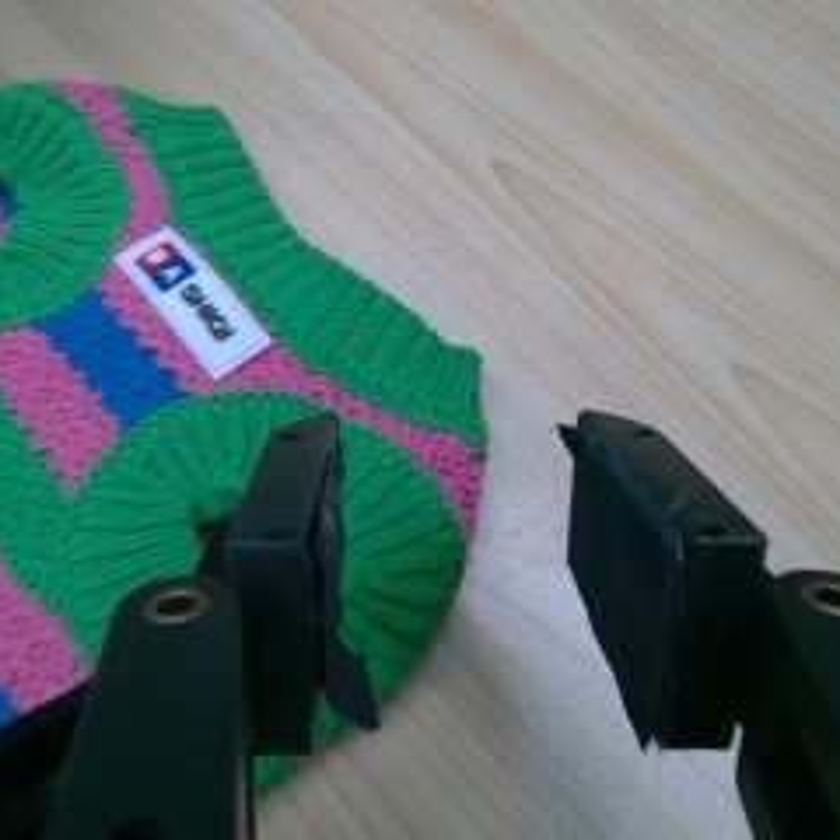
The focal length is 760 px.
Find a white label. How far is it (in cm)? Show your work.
Location: (176, 278)
Edges: (169, 320), (220, 278)
Size in pixels = √((220 - 169)² + (320 - 278)²) = 66 px
Physical size ≈ 1.4 cm
Depth = focal length · physical size / size in pixels = 760 · 1.4 / 66 = 16.1 cm
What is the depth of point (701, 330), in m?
0.171
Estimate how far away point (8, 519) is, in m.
0.136
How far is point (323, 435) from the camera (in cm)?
9.3
